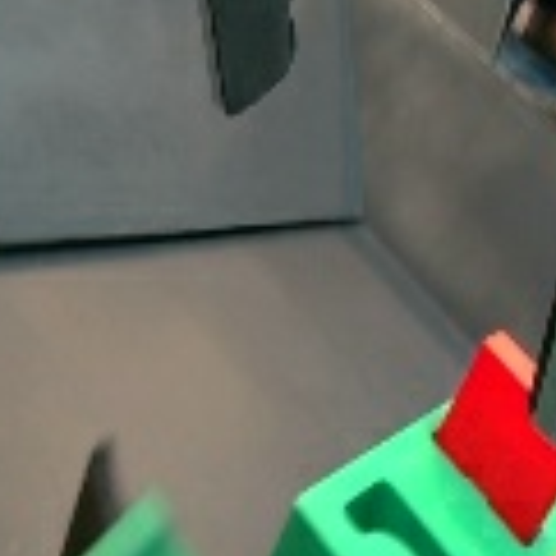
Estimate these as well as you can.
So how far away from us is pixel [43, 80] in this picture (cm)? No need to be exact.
43 centimetres
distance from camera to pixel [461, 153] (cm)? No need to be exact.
61 centimetres
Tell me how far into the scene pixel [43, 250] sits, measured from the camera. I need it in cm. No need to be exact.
42 centimetres
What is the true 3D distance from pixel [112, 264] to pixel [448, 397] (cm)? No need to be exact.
24 centimetres
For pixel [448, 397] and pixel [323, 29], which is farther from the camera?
Pixel [323, 29]
